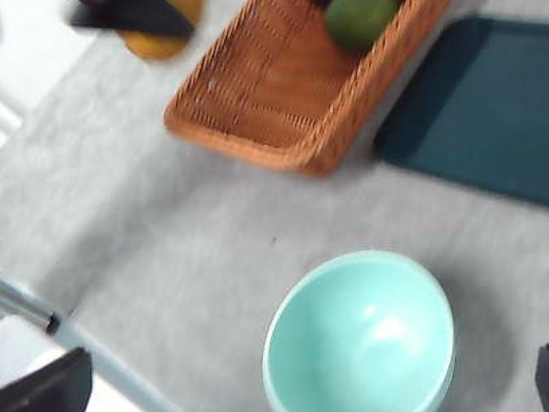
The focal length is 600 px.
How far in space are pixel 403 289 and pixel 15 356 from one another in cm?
38.6

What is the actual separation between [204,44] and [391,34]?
0.30 meters

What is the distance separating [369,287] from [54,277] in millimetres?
357

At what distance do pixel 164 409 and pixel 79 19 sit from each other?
293 millimetres

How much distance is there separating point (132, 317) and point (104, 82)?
0.37 metres

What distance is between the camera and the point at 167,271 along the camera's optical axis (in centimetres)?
54.3

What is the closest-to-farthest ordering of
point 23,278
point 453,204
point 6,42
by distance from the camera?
point 453,204, point 23,278, point 6,42

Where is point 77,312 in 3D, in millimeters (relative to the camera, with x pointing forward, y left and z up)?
(571, 181, -98)

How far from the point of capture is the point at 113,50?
2.684 ft

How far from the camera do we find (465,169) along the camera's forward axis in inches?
17.41

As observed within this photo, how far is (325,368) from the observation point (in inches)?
15.59

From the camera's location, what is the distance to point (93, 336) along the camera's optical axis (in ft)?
1.78

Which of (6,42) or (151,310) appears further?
(6,42)

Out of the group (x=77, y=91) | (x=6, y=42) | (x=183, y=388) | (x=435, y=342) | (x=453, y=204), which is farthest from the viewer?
(x=6, y=42)

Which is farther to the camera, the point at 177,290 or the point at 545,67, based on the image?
the point at 177,290

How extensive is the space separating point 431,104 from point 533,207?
0.438ft

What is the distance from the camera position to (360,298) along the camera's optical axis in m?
0.40

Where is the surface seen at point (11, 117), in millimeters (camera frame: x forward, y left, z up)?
(1493, 622, 210)

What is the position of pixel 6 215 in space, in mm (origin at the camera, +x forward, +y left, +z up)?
(721, 307, -11)

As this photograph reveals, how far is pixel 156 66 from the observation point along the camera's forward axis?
745 mm

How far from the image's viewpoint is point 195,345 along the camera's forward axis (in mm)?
482

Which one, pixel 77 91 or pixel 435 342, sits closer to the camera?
pixel 435 342

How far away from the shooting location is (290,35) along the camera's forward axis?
0.62 meters
